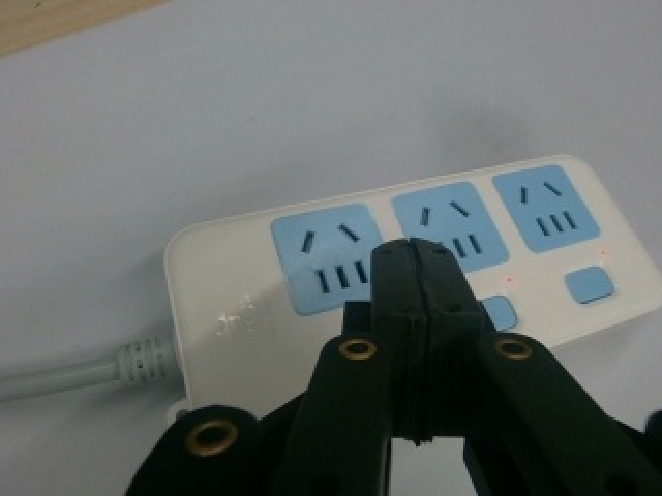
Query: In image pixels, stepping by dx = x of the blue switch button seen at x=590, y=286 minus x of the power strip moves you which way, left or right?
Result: right
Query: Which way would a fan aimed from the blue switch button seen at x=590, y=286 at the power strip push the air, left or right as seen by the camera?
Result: left
